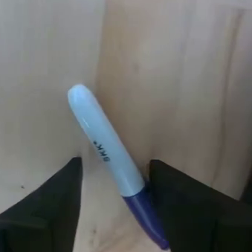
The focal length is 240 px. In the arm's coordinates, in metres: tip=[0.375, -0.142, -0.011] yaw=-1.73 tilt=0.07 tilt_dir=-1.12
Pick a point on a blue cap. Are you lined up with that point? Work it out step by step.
Blue cap: pixel (146, 207)
Spot straight below the gripper: (115, 166)
Gap right in the image ≈ 0.011 m
Gap up in the image ≈ -0.009 m
Image right, in the arm's axes = (cos(yaw), sin(yaw)) = (cos(-1.73), sin(-1.73)) = (-0.159, -0.987)
Image up, in the arm's axes = (-sin(yaw), cos(yaw)) = (0.987, -0.159)
Move = gap right × image right + gap up × image up = 0.011 × (-0.159, -0.987) + (-0.009) × (0.987, -0.159) = (-0.011, -0.009) m
Goal = tip + move = (0.375, -0.142) + (-0.011, -0.009) = (0.364, -0.151) m
Distance to move = √((-0.011)² + (-0.009)²) = 0.014 m
Lined up (within 0.02 m)? 0.014 < 0.02, so yes
